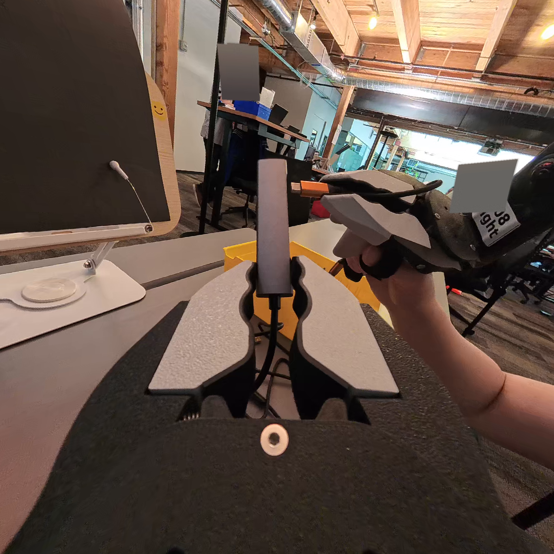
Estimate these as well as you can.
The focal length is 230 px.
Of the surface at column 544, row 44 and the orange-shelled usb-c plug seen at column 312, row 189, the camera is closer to the orange-shelled usb-c plug seen at column 312, row 189.
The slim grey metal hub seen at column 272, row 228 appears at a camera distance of 0.15 m.
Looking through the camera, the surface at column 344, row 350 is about 0.07 m away.
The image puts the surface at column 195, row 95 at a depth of 4.50 m.
